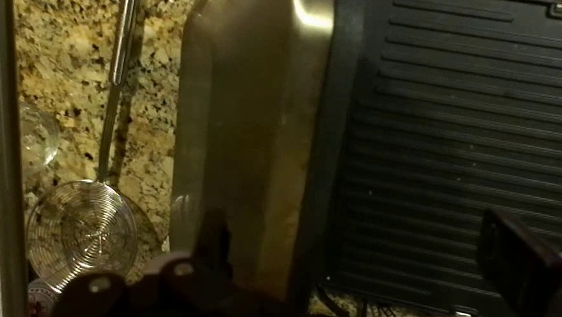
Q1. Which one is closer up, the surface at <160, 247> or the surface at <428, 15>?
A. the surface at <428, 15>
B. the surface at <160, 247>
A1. A

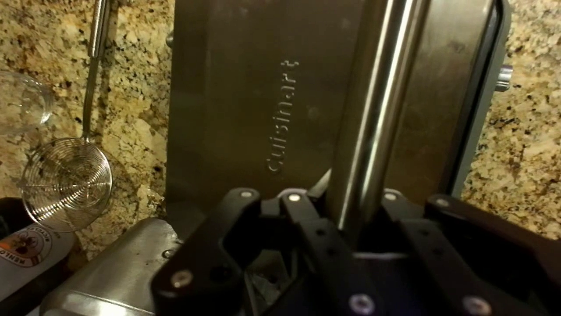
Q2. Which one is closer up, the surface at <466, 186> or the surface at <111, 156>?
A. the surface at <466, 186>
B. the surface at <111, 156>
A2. A

